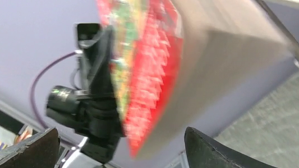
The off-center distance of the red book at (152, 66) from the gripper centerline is 2 cm right.
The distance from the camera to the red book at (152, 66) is 11 cm.
